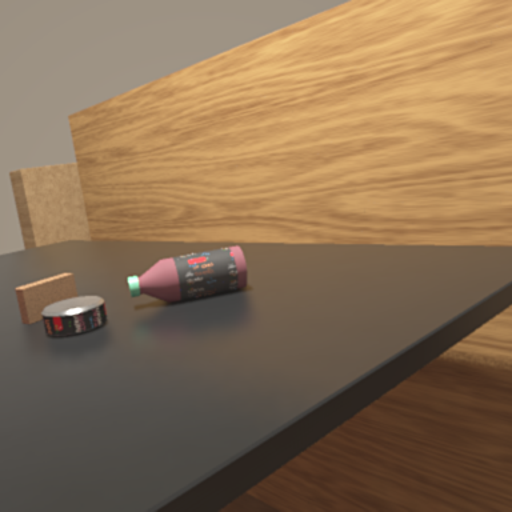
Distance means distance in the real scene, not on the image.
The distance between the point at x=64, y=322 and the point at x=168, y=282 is 16 centimeters.
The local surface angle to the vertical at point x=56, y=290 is 0°.
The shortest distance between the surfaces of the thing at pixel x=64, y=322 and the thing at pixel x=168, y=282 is 5 centimeters.
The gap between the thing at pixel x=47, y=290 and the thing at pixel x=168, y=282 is 11 centimeters.
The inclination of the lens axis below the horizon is 10°.
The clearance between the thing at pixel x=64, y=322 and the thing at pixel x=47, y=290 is 6 centimeters.
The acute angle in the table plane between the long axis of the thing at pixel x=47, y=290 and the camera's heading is 33°.
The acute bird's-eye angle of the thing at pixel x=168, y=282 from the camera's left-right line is 18°.
